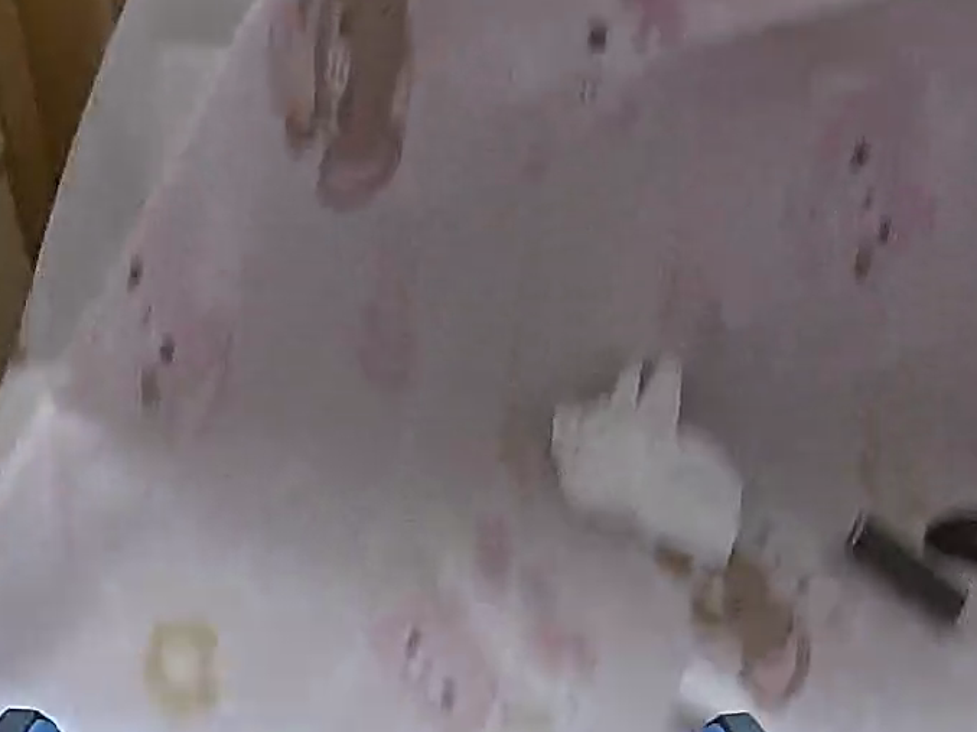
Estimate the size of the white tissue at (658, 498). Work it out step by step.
True size ≈ 6.6 cm
Endpoints: (603, 398), (695, 563)
Apparent size = sqrt((695 - 603)^2 + (563 - 398)^2) = 189 px
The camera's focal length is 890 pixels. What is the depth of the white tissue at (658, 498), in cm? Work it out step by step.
Distance = focal length * true size / apparent size = 890 * 6.6 / 189 = 31.1 cm
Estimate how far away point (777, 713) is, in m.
0.240
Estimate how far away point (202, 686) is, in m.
0.256
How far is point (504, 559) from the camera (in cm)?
28.7
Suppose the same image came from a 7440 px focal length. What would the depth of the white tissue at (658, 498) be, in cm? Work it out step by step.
Distance = focal length * true size / apparent size = 7440 * 6.6 / 189 = 259.8 cm
